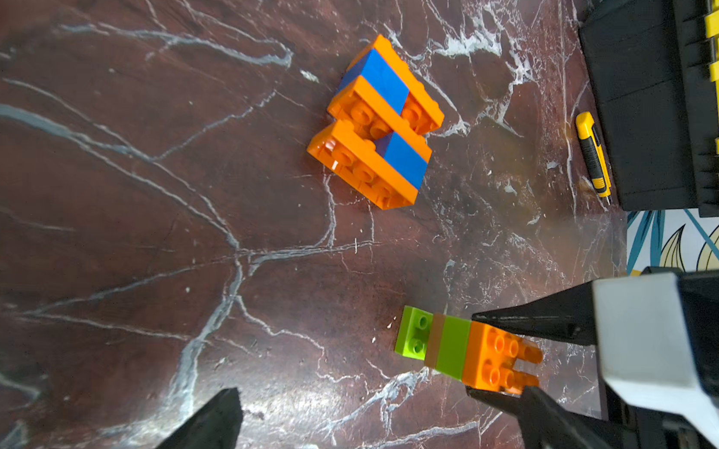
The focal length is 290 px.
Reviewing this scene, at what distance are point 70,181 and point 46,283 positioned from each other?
37 millimetres

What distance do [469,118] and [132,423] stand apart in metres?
0.295

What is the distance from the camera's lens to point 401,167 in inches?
6.76

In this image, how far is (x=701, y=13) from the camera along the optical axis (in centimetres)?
32.8

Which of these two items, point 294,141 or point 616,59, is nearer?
point 294,141

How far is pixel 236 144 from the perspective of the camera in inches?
5.98

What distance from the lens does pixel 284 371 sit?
0.516 feet

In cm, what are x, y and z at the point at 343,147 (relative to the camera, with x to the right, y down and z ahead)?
(-0.8, -3.7, 15.3)

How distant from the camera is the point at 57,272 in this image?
0.114m

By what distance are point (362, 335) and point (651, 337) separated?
0.143 meters

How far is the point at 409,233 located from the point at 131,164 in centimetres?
16.1

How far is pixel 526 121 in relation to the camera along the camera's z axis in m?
0.327

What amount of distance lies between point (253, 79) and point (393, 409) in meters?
0.212

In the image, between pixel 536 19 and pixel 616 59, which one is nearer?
pixel 536 19

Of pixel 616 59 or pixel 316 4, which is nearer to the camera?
pixel 316 4

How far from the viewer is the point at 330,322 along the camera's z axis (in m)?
0.174

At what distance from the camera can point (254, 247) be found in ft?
0.502

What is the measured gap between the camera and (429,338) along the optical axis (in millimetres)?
182

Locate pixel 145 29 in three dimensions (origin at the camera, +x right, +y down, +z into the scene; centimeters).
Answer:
(-9.2, -7.9, 13.4)

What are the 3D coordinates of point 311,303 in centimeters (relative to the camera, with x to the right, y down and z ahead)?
(-2.7, 4.3, 16.8)

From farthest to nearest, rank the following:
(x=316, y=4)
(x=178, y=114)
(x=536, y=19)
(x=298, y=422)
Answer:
(x=536, y=19) > (x=316, y=4) > (x=298, y=422) > (x=178, y=114)

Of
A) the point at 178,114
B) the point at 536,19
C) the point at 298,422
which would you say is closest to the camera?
the point at 178,114

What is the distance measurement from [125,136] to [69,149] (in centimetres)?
1.8
